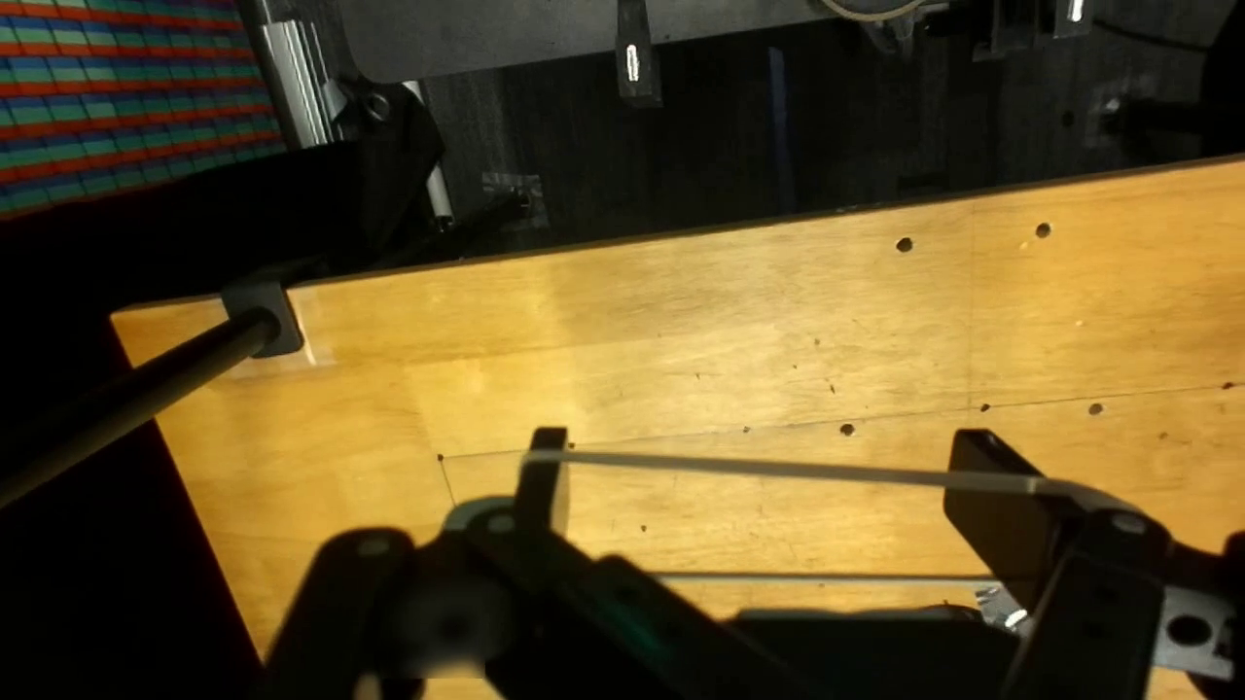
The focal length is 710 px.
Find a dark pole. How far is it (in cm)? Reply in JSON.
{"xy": [50, 443], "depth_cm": 34.4}
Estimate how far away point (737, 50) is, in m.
1.23
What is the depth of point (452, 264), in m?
0.50
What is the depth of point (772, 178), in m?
1.31
